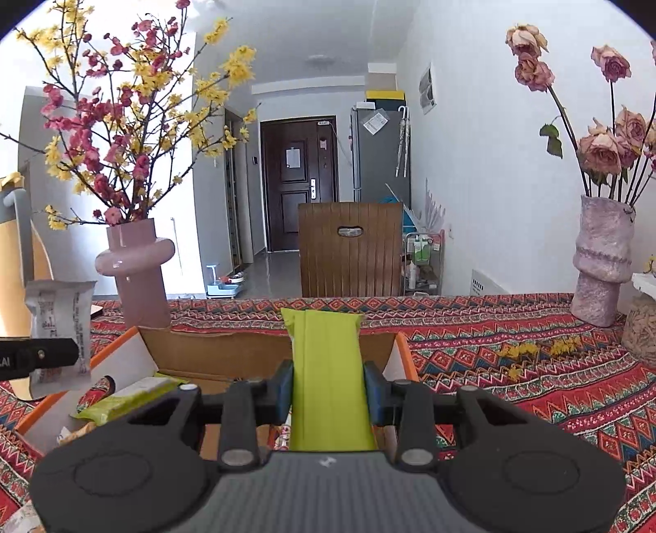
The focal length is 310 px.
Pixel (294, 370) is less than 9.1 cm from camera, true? Nope
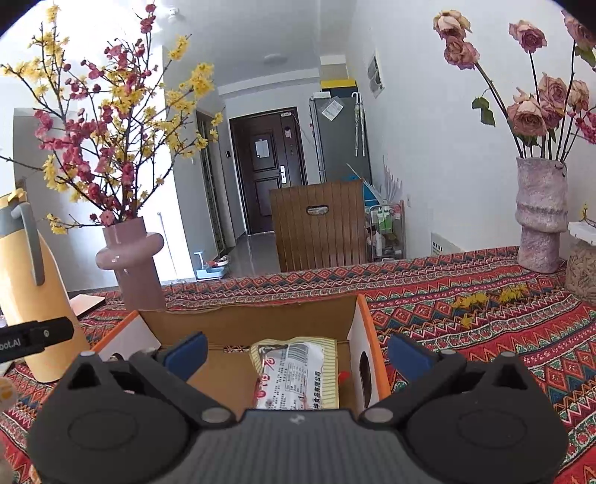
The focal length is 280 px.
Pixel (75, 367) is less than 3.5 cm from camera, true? Nope
